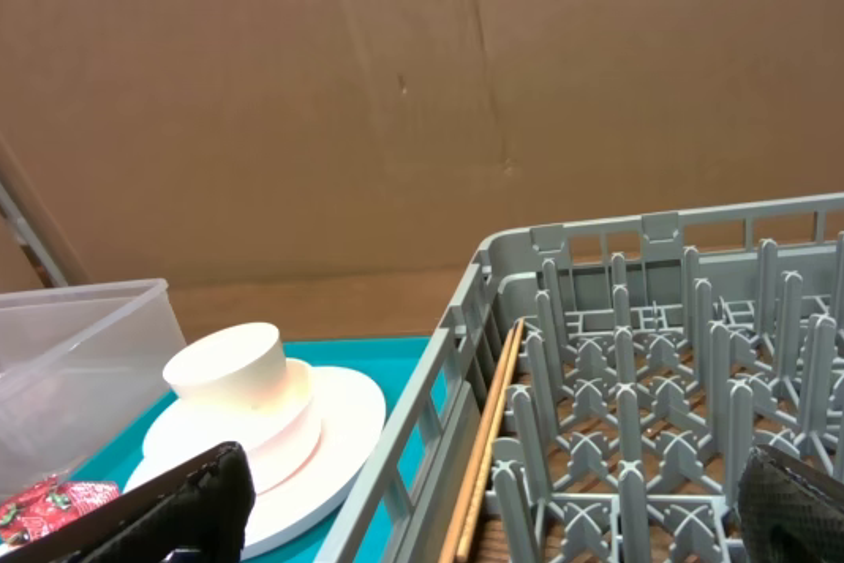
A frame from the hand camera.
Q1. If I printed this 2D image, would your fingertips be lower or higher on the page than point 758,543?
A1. The fingertips are higher in the 2D image.

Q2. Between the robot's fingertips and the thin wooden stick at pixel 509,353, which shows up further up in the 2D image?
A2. The thin wooden stick at pixel 509,353 is further up in the 2D image.

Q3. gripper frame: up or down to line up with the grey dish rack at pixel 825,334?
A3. In the gripper's frame, pointing straight at the grey dish rack at pixel 825,334 requires the gripper to move down.

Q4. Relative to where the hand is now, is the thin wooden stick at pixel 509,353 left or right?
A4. The side of the gripper that the thin wooden stick at pixel 509,353 is on is the right.

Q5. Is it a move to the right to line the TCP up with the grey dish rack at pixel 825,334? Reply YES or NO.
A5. YES

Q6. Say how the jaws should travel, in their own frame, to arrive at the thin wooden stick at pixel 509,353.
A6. In the end effector's own frame, reaching the thin wooden stick at pixel 509,353 takes a move of 11 millimetres right, 158 millimetres down and 289 millimetres forward.

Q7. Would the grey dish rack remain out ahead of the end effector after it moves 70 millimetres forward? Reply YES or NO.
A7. YES

